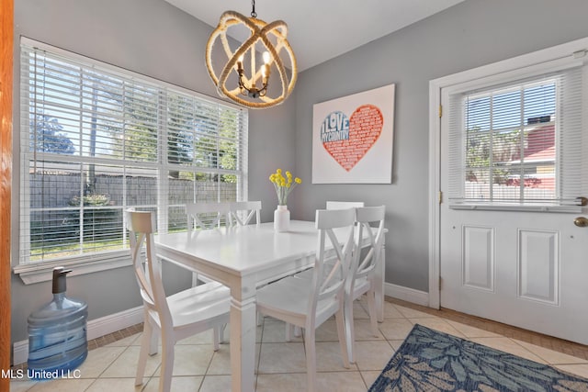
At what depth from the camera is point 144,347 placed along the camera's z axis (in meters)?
1.33

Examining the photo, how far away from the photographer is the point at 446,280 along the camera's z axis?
2268mm

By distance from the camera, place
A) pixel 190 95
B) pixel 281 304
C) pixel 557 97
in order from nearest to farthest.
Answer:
pixel 281 304 → pixel 557 97 → pixel 190 95

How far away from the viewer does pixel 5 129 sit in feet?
3.00

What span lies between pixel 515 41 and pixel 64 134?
11.1 ft

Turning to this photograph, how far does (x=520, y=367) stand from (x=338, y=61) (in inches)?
124

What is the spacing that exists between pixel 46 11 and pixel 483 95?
327 centimetres

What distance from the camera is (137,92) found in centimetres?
204

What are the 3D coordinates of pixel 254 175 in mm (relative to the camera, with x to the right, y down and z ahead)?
(-467, -242, 2963)

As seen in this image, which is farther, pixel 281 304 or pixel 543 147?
pixel 543 147

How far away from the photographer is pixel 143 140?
2.08 meters

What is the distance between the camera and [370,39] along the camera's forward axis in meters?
2.68

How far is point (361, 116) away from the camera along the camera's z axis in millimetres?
2762

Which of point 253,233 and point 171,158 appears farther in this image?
point 171,158

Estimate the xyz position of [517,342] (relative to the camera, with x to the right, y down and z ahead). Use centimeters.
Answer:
(159, 105, 176)

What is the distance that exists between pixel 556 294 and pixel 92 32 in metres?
3.85

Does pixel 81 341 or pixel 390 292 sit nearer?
pixel 81 341

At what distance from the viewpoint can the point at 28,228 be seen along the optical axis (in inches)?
61.1

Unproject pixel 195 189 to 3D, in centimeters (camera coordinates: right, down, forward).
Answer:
(-97, -6, 244)

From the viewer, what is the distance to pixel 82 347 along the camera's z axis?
158cm

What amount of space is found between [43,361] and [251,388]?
52.5 inches

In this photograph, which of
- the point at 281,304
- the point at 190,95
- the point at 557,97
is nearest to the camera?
the point at 281,304

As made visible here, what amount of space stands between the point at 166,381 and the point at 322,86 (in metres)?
3.15
